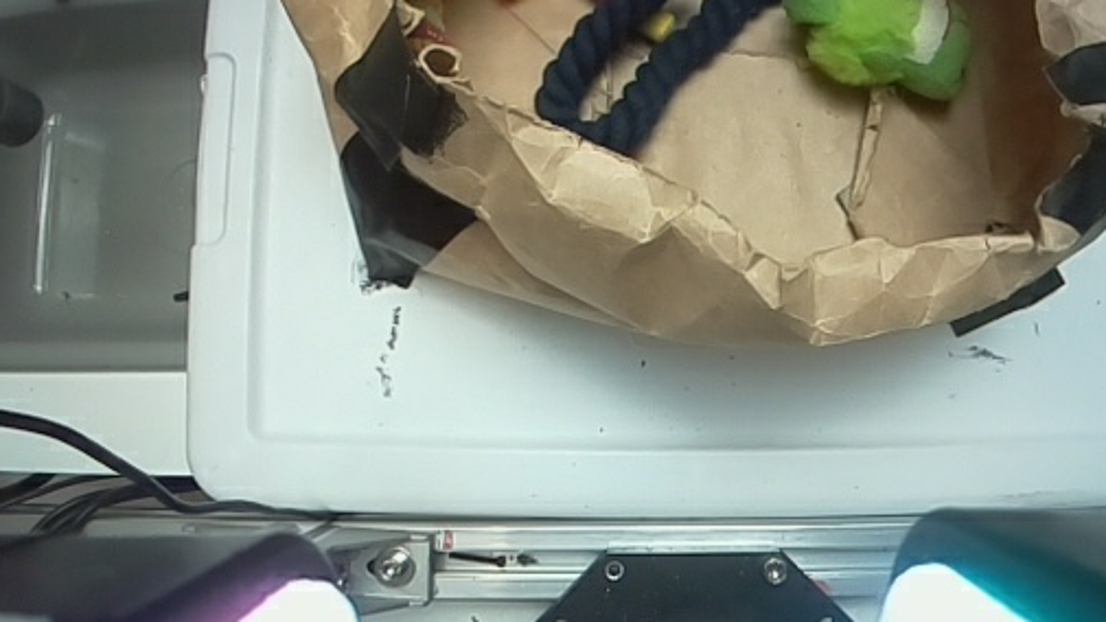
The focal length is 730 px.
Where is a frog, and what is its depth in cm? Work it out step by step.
Pixel: (872, 29)
Edge pixels: (788, 14), (969, 44)
Size in pixels = sqrt((969 - 788)^2 + (44 - 14)^2) = 183 px
True size ≈ 7.1 cm
Depth = focal length * true size / size in pixels = 730 * 7.1 / 183 = 28.3 cm
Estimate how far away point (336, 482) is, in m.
0.284
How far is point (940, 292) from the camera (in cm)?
19.3
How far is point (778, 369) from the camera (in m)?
0.287
